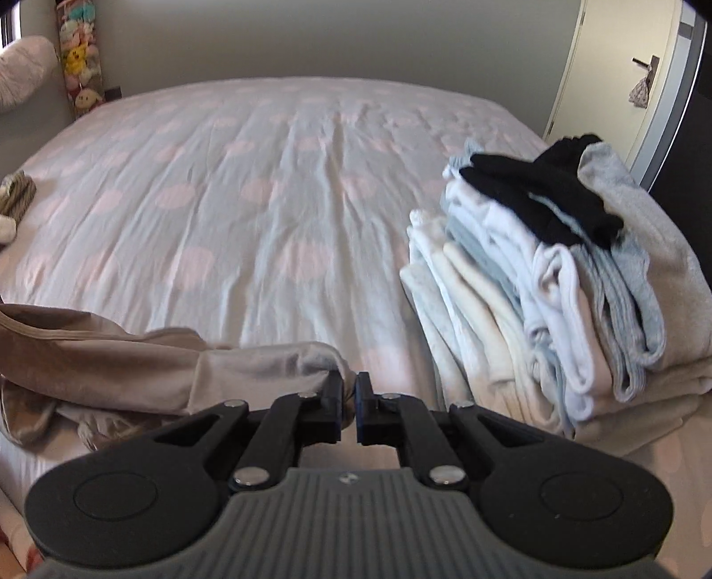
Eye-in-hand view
For this image, is pixel (342, 338) less than 27 inches away from the camera?
Yes

Camera distance of pixel (490, 368)? [inches] Roughly is fine. Spell it out.
Nine inches

Depth comparison between the wide bed at (275, 214) and pixel (388, 184): which is farther?
Pixel (388, 184)

